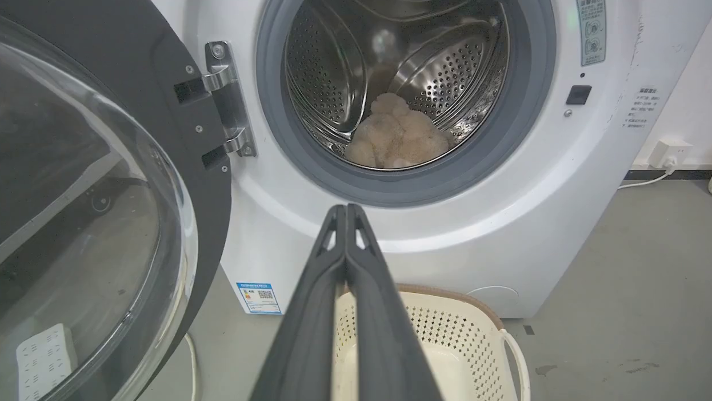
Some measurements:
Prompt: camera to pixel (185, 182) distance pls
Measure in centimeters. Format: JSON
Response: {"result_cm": 28.7}

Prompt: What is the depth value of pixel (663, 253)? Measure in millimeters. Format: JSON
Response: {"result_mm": 714}

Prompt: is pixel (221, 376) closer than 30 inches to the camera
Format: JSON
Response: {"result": true}

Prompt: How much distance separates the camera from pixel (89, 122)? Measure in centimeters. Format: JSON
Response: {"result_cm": 17.8}

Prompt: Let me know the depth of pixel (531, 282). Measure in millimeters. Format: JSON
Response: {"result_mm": 496}

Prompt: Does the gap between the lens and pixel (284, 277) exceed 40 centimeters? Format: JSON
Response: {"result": true}

